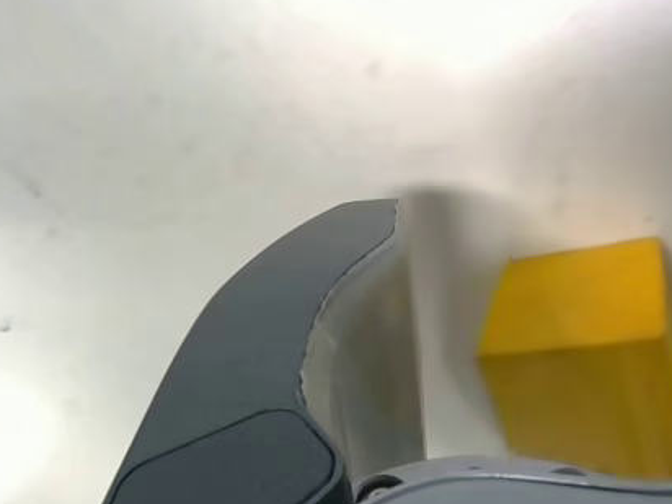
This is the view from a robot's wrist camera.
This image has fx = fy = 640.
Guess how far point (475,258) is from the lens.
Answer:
Approximately 0.167 m.
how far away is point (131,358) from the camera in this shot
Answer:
Approximately 0.244 m.
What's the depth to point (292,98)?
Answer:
Approximately 0.164 m.
